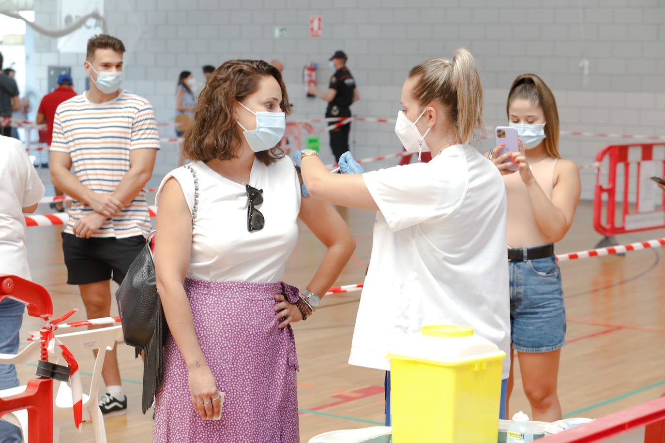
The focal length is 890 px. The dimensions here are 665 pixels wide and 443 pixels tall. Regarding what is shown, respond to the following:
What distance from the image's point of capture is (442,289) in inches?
81.6

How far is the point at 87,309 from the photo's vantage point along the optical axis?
4.27 m

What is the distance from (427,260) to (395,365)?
387 mm

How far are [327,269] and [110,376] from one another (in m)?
2.01

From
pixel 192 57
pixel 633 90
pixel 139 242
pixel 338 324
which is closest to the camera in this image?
pixel 139 242

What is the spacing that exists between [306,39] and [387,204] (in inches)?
521

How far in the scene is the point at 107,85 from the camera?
4.08 meters

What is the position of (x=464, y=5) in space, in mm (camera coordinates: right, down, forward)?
(1986, -3254, 13391)

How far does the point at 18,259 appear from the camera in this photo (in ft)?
9.59

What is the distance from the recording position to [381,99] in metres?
14.3

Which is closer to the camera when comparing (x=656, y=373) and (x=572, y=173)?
(x=572, y=173)

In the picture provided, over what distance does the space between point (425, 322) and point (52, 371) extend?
96 cm

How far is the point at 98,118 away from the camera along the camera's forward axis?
4.07m

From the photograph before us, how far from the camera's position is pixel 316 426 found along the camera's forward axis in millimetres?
3996

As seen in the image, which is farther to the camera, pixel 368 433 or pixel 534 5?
pixel 534 5

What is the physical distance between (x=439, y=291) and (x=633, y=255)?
23.9 ft

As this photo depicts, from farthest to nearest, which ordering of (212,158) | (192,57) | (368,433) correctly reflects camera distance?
(192,57), (212,158), (368,433)

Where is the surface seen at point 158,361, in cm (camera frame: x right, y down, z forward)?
(-44, 35, 224)

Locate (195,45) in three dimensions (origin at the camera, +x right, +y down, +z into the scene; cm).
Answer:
(-245, -316, 1595)

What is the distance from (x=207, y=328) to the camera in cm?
224

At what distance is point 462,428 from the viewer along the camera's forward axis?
168cm

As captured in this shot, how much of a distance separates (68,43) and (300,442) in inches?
559

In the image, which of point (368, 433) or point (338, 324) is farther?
point (338, 324)
